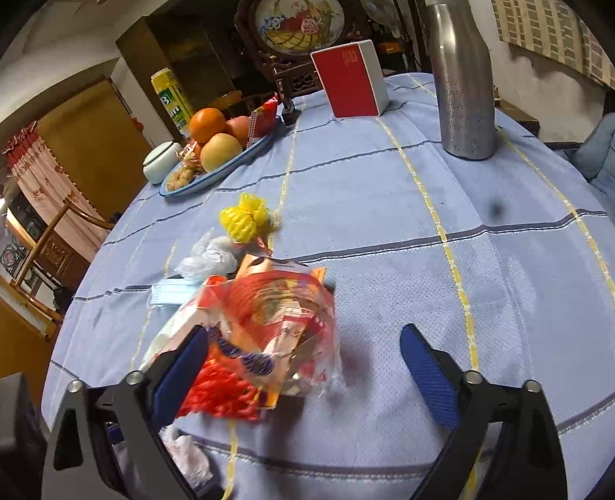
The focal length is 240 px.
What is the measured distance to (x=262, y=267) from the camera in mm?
166

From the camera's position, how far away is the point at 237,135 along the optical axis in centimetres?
41.1

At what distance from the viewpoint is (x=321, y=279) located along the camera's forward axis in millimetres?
189

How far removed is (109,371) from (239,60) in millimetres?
4065

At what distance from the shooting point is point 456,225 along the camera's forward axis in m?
0.178

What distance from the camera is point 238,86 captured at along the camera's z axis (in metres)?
2.777

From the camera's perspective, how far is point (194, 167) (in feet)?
1.479

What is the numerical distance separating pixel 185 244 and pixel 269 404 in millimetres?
249

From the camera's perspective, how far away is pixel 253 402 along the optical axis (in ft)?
0.393

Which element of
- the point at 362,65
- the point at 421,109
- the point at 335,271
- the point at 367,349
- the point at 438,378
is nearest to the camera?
the point at 438,378

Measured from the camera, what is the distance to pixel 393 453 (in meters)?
0.093

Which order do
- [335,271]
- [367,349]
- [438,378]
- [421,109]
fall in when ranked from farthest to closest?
1. [421,109]
2. [335,271]
3. [367,349]
4. [438,378]

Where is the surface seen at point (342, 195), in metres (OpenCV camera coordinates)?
(0.037, -0.059, 0.256)

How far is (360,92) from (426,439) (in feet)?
1.515

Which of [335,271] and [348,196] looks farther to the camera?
[348,196]

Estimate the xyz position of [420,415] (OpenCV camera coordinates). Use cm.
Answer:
(6.4, 9.2, 10.3)

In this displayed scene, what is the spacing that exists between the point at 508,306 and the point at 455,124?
0.671 feet

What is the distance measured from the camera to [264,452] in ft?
0.374

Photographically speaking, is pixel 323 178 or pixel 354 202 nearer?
pixel 354 202

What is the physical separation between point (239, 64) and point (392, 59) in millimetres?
2215

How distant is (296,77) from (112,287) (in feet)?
1.860

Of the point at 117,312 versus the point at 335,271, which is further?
the point at 117,312

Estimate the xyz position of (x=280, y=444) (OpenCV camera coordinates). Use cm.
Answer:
(-1.7, 12.1, 11.6)
